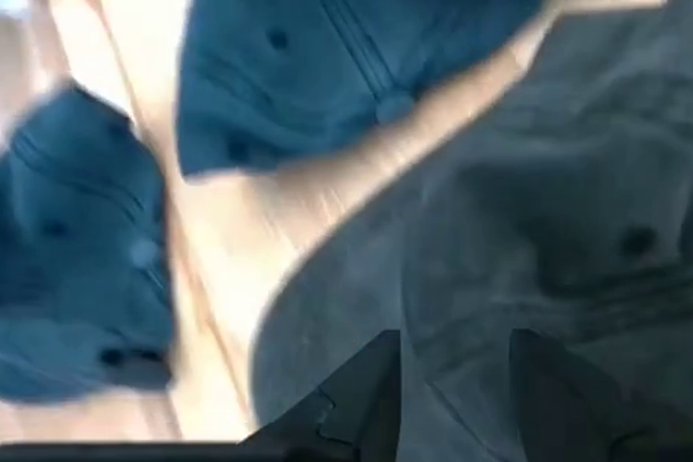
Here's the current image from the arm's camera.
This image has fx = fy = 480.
- the cap at <616, 222> gripper-relative location: Right 2 inches, then up 1 inch, then forward 1 inch.
- fingertips to the top button at <397, 103>: 5 inches.
- the blue hat at <53, 320> approach depth from the fingertips: 4 inches.
- the blue hat at <53, 320> left or right of hand: Left.
